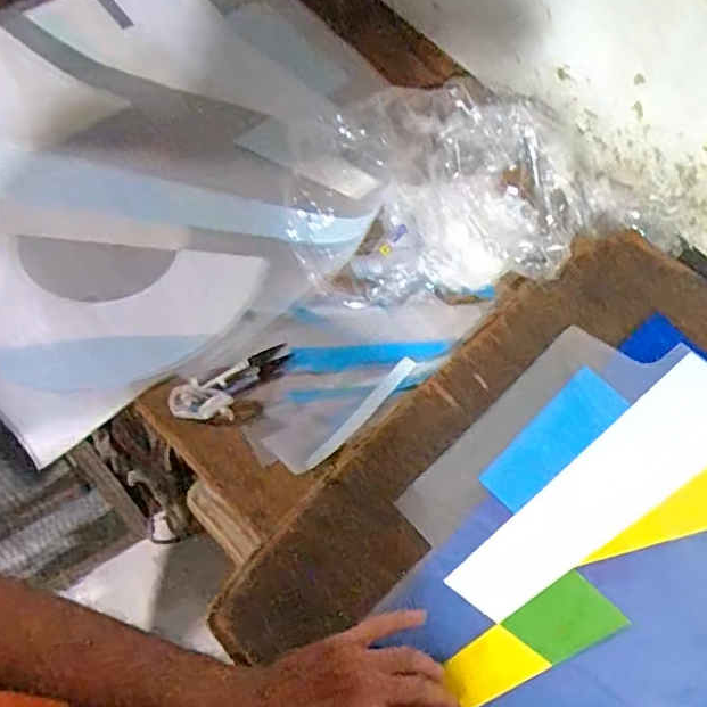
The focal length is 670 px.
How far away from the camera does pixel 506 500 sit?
60.7 cm

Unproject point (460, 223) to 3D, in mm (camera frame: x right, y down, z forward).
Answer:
(129, -155, 796)

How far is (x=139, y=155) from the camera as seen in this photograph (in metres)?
0.81

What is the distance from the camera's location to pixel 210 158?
803 millimetres

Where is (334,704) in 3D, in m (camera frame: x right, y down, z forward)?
(-0.013, 0.245, 0.472)

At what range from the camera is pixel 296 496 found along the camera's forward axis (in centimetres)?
63.8

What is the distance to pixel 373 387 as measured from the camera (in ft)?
2.33

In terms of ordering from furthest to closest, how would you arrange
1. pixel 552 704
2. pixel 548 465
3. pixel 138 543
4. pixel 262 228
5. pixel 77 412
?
pixel 138 543
pixel 262 228
pixel 77 412
pixel 548 465
pixel 552 704

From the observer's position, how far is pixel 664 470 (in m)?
0.62

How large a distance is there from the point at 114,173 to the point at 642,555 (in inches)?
27.44

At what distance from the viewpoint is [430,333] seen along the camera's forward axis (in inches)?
28.71

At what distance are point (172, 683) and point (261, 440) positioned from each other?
0.25 metres

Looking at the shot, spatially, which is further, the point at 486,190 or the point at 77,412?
the point at 486,190

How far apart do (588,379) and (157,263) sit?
1.549 ft

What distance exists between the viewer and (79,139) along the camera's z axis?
2.688ft

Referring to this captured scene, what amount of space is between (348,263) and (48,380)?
33.2 centimetres

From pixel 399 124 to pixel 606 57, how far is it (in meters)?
0.25

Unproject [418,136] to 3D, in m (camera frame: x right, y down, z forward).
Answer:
(0.077, -0.253, 0.782)

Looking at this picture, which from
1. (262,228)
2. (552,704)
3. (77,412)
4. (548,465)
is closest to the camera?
(552,704)

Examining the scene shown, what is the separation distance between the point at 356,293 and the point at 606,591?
392 mm

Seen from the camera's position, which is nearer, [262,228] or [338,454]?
[338,454]

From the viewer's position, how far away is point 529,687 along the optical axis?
0.54m
